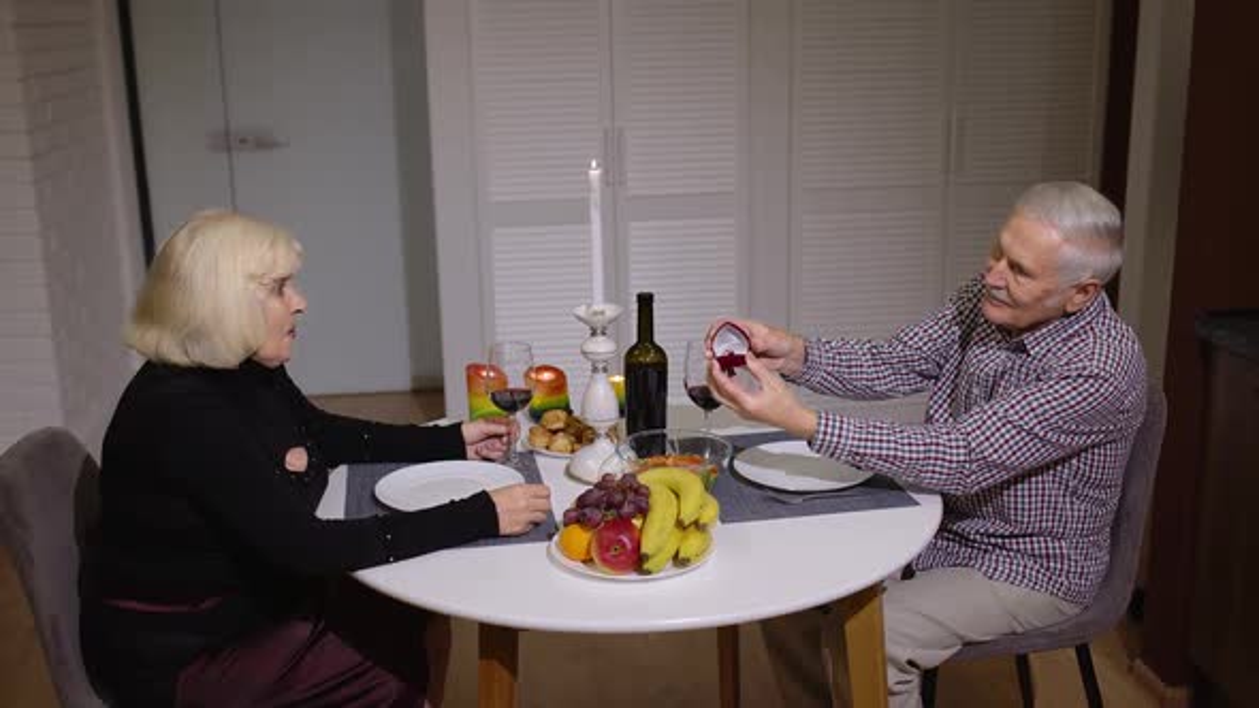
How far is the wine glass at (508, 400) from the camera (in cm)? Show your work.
Endpoints: (510, 340), (510, 461)
Actual size: about 19.0 cm
Size in the image = 461 - 340 = 121 px
Focal length: about 1310 px
Depth = focal length * actual size / size in the image = 1310 * 19.0 / 121 = 205.7 cm
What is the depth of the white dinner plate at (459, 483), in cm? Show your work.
Endpoints: (375, 498), (513, 468)
Actual size: about 21.3 cm
Size in the image = sqrt((513 - 375)^2 + (498 - 468)^2) = 141 px
Depth = focal length * actual size / size in the image = 1310 * 21.3 / 141 = 197.9 cm
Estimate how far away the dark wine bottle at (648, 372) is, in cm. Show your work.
Endpoints: (645, 291), (645, 431)
Actual size: about 22.0 cm
Size in the image = 431 - 291 = 140 px
Depth = focal length * actual size / size in the image = 1310 * 22.0 / 140 = 205.9 cm
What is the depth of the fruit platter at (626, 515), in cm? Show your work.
Endpoints: (553, 539), (719, 510)
Actual size: about 21.4 cm
Size in the image = sqrt((719 - 553)^2 + (539 - 510)^2) = 169 px
Depth = focal length * actual size / size in the image = 1310 * 21.4 / 169 = 165.9 cm
